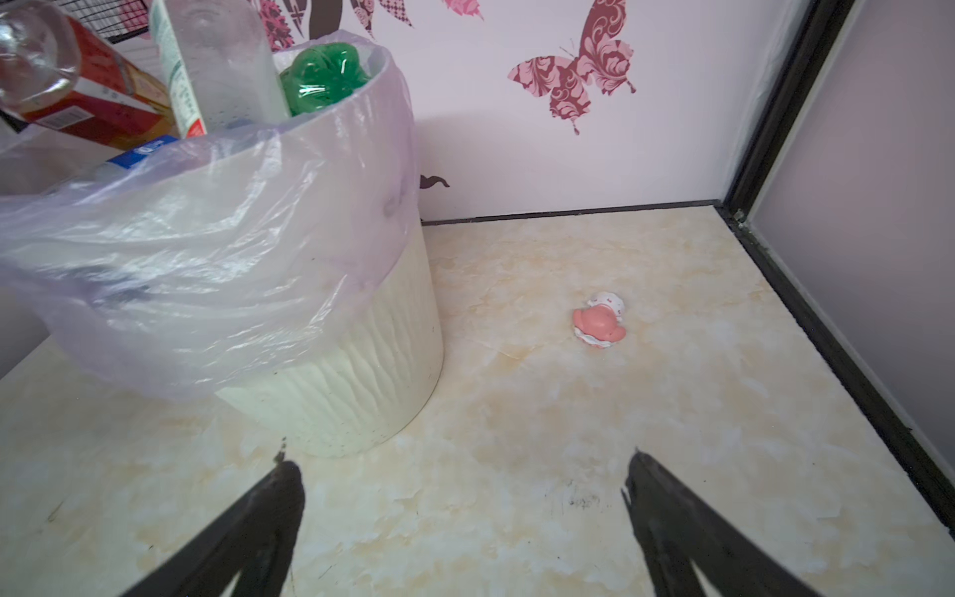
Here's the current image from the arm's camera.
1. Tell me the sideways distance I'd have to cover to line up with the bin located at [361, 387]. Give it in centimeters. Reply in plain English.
I need to move sideways to line up with the bin, and the move is 9.0 cm left.
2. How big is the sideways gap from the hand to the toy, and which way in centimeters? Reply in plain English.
I need to move sideways to line up with the toy, and the move is 15.3 cm right.
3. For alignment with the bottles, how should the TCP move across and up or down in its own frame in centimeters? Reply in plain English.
In the wrist camera view, aligning the jaws with the bottles takes a move of 16.0 cm left and 11.3 cm up.
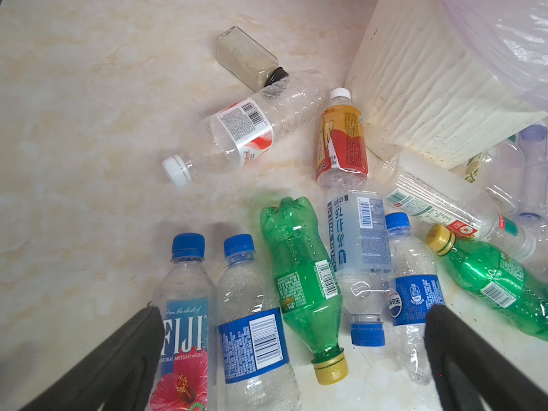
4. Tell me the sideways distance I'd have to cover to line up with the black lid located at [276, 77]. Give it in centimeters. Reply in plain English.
I need to move sideways to line up with the black lid located at [276, 77], and the move is 1.9 cm left.
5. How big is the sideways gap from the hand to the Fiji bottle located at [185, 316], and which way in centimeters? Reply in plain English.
I need to move sideways to line up with the Fiji bottle located at [185, 316], and the move is 8.5 cm left.
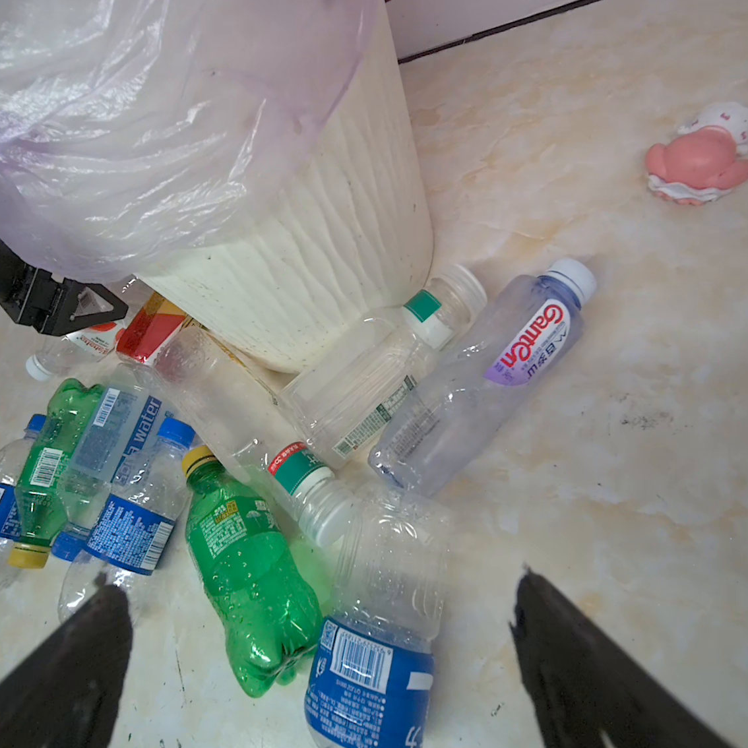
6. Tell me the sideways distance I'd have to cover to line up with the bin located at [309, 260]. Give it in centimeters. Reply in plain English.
I need to move sideways to line up with the bin located at [309, 260], and the move is 1.2 cm left.
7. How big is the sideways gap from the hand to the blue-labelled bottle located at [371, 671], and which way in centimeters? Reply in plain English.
I need to move sideways to line up with the blue-labelled bottle located at [371, 671], and the move is 2.3 cm right.
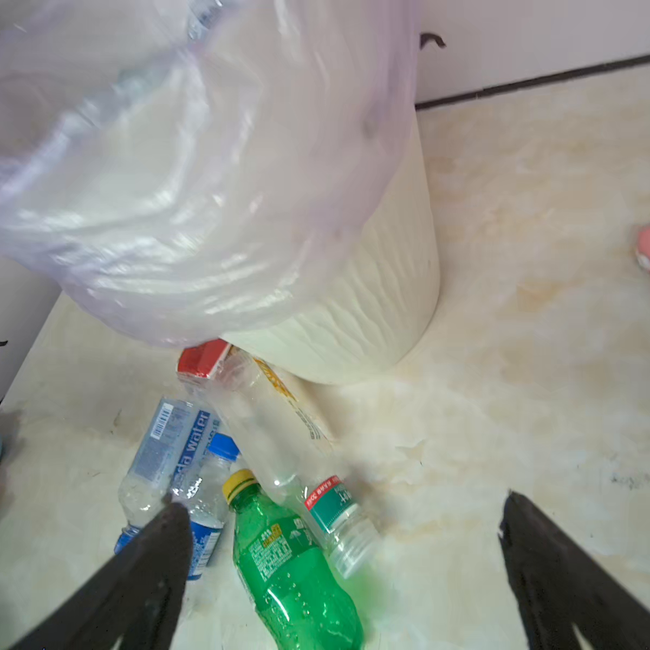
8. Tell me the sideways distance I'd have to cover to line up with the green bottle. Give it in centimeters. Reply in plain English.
I need to move sideways to line up with the green bottle, and the move is 4.5 cm left.
